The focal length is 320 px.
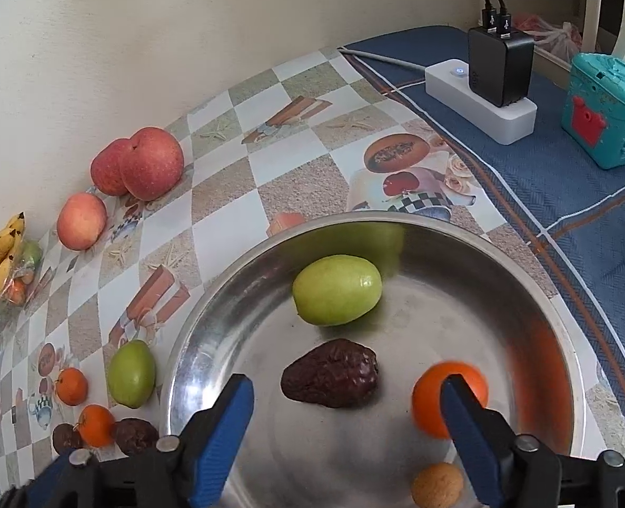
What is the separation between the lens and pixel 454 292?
17.1cm

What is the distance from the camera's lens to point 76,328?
0.886 feet

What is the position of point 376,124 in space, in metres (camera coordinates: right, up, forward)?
(0.052, 0.112, 0.258)

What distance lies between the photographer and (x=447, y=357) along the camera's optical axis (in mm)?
159

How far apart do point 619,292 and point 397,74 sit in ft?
1.00

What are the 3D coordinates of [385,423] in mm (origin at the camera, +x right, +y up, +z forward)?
(38, -90, 152)

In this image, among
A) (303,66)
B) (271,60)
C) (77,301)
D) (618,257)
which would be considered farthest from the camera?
(271,60)

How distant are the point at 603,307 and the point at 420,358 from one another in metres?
0.12

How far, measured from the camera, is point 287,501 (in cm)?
14.2

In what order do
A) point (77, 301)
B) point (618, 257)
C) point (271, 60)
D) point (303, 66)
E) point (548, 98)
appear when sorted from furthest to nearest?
point (271, 60) → point (303, 66) → point (77, 301) → point (548, 98) → point (618, 257)

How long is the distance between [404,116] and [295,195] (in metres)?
0.12

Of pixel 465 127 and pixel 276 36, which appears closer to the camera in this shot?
pixel 465 127

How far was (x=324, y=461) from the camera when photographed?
0.492ft

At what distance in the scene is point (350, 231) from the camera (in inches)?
7.49

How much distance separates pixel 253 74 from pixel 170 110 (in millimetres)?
126

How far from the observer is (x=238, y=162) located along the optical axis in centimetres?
29.7

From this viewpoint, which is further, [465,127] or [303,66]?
[303,66]

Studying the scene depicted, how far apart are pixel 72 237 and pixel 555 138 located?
50.9 centimetres

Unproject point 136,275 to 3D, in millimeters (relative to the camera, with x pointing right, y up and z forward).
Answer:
(-161, -15, 264)

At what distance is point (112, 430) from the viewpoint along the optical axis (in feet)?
0.57

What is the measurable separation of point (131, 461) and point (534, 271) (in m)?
0.22

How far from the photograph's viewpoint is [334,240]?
194mm
